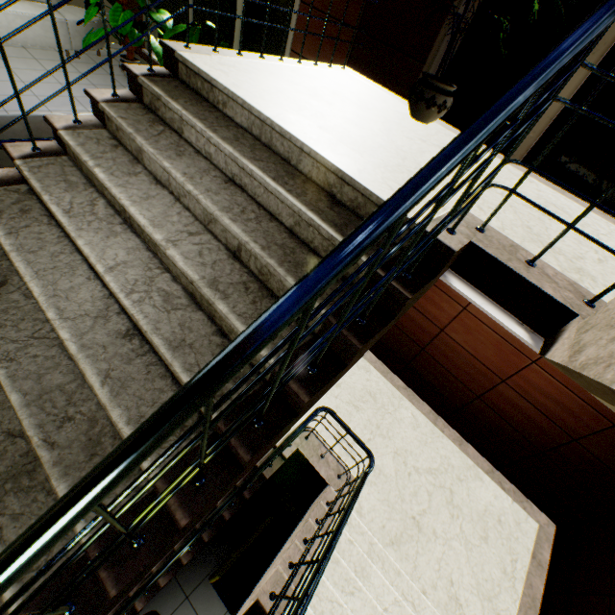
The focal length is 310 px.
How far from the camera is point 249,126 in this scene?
2113mm

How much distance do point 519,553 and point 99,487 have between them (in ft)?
18.2

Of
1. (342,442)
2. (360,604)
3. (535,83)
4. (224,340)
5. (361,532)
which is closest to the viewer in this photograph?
(535,83)

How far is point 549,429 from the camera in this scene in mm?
3975

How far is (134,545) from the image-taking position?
126 centimetres

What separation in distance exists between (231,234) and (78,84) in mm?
6026

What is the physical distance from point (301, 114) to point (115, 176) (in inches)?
51.3

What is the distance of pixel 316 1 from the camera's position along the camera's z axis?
3.78 m

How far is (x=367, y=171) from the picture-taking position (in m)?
1.84

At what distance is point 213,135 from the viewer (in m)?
1.95

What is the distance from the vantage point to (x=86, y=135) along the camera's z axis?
2.17m

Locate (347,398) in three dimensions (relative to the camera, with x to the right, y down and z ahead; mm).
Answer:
(628, 1429, 4840)

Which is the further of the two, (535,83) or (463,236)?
(463,236)

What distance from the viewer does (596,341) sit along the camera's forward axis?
111 cm

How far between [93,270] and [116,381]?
2.60 feet

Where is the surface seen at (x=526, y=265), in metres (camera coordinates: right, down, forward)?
(1.16, -0.22, 1.63)

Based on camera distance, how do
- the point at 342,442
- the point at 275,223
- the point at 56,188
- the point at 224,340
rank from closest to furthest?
the point at 224,340 → the point at 275,223 → the point at 56,188 → the point at 342,442

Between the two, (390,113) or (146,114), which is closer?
(146,114)

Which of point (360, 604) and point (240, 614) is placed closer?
point (240, 614)

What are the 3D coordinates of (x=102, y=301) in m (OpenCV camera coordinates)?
(-1.17, -0.04, 1.76)

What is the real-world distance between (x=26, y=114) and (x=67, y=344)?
5.41 ft

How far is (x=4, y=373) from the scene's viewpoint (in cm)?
154

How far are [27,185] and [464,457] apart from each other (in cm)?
602
